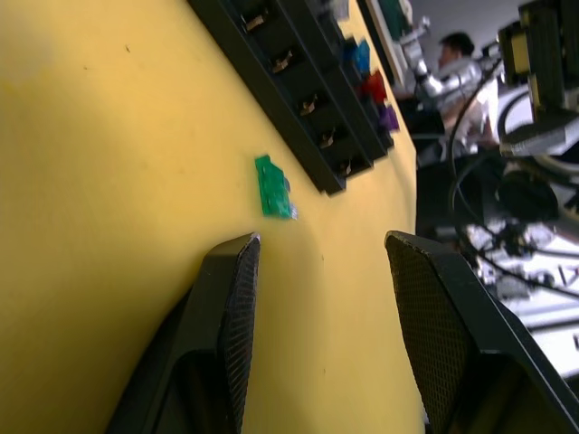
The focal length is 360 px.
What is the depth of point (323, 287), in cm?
13.4
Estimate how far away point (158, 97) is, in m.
0.09
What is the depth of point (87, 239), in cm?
6.6
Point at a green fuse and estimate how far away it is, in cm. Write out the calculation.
Pixel: (274, 185)
Edge pixels: (271, 161), (280, 217)
Size in the image = √((280 − 271)² + (217 − 161)²) = 57 px
Real size ≈ 2.1 cm
Depth = focal length × real size ÷ size in the image = 360 × 2.1 ÷ 57 = 13.3 cm
